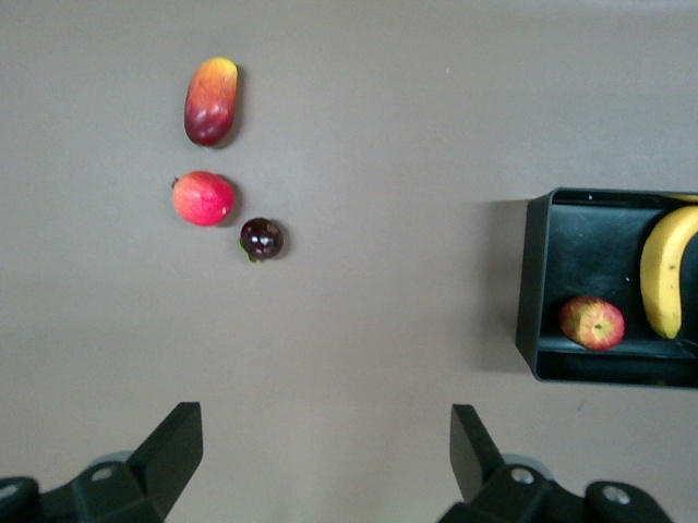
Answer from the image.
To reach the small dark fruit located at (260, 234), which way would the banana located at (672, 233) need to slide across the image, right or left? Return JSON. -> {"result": "left"}
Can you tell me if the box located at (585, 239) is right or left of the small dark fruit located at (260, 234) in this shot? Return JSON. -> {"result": "right"}
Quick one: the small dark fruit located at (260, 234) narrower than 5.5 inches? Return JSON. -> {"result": true}
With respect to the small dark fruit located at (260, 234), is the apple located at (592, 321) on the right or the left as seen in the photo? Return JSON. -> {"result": "right"}
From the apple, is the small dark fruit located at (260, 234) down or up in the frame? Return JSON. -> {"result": "up"}
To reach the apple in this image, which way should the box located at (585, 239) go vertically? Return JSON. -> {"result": "down"}
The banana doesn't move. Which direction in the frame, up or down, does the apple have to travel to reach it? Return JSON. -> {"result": "up"}
